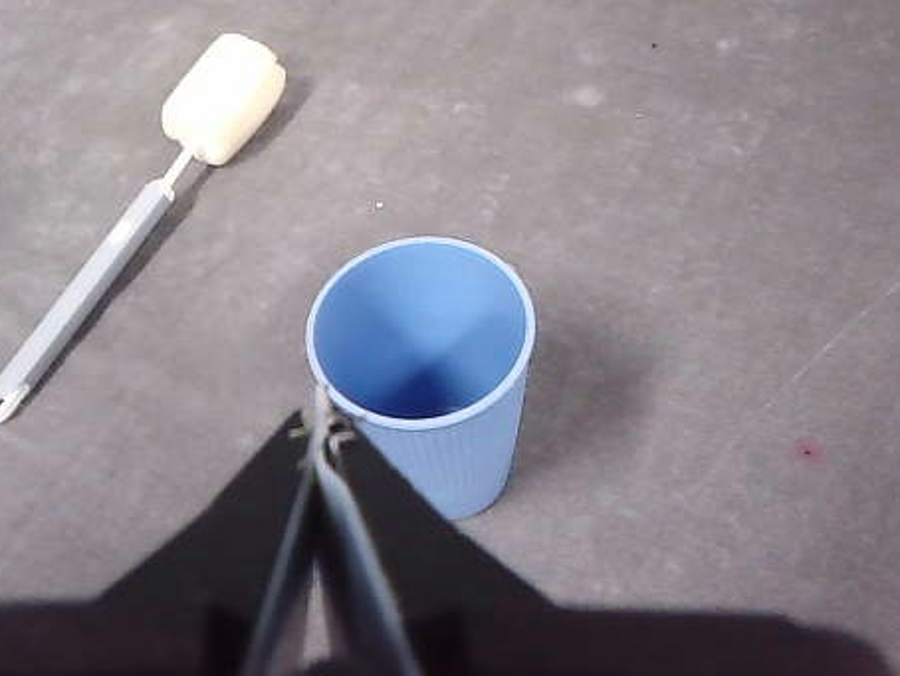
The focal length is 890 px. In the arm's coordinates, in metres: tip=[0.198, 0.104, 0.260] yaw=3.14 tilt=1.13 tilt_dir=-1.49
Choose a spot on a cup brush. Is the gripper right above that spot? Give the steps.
Cup brush: at (129, 234)
Where the gripper would land: below the picture
Offset right in the picture ≈ -0.147 m
Offset up in the picture ≈ 0.291 m
Picture right, in the arm's axes = (cos(yaw), sin(yaw)) = (cos(3.14), sin(3.14)) = (-1.000, 0.002)
Picture up, in the arm's axes = (-sin(yaw), cos(yaw)) = (-0.002, -1.000)
Move = offset right × picture right + offset up × picture up = -0.147 × (-1.000, 0.002) + 0.291 × (-0.002, -1.000) = (0.146, -0.291) m
New position = tip + move = (0.198, 0.104) + (0.146, -0.291) = (0.344, -0.187) m
Distance to move = √(0.146² + (-0.291)²) = 0.326 m
Lined up (within 0.02 m)? 0.326 ≥ 0.02, so no
